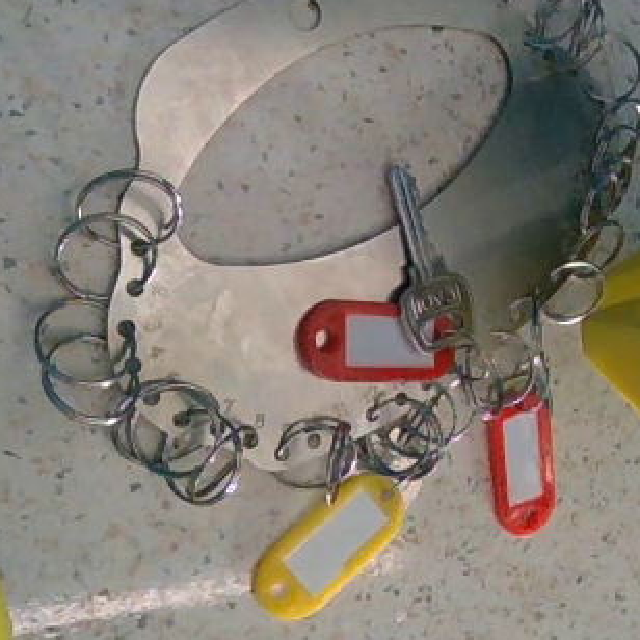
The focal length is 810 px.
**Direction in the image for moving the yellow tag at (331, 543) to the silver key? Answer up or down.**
Up.

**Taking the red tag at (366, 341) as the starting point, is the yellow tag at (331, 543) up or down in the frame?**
Down.

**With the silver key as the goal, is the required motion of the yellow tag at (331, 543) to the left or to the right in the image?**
Right.

